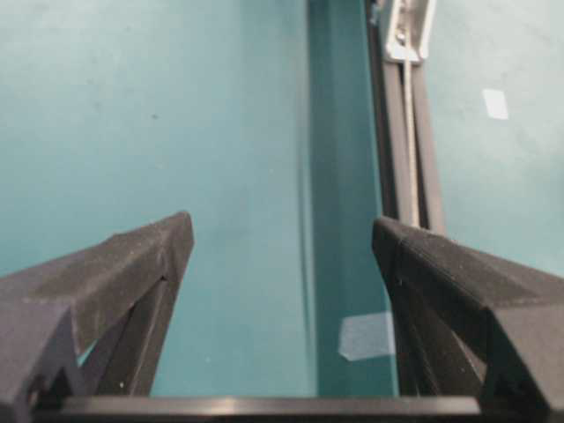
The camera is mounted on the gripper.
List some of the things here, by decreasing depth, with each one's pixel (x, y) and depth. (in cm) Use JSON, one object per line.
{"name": "white tape piece", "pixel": [496, 106], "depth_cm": 30.6}
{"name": "silver metal bracket", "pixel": [393, 18], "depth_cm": 25.2}
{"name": "white tape piece", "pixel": [361, 337], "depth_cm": 23.7}

